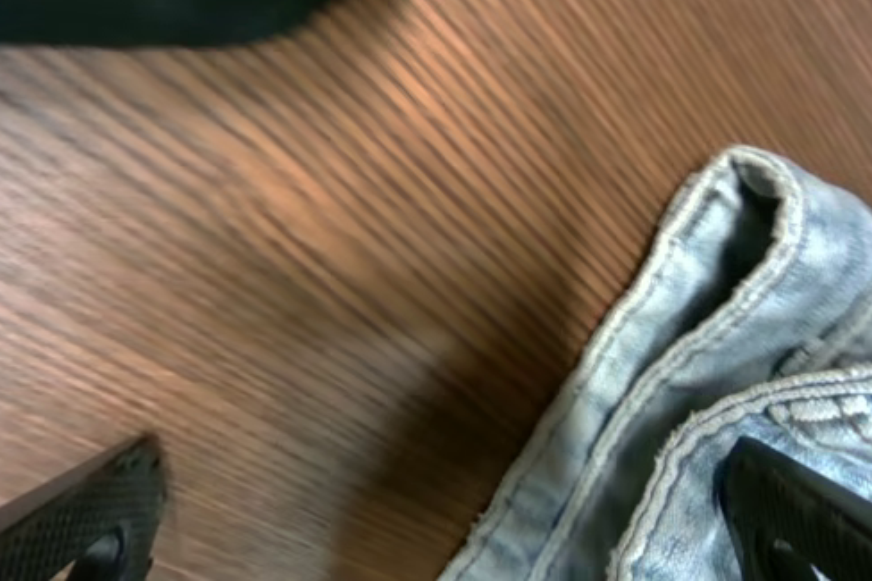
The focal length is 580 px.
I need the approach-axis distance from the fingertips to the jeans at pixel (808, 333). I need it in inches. 1.1 in in the pointing direction.
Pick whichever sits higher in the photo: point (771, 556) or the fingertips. The fingertips are higher in the photo.
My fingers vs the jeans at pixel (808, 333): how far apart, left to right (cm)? Roughly 7.5 cm right for the jeans at pixel (808, 333).
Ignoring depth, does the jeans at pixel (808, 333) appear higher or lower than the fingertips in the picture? In the picture, the jeans at pixel (808, 333) appears higher than the fingertips.
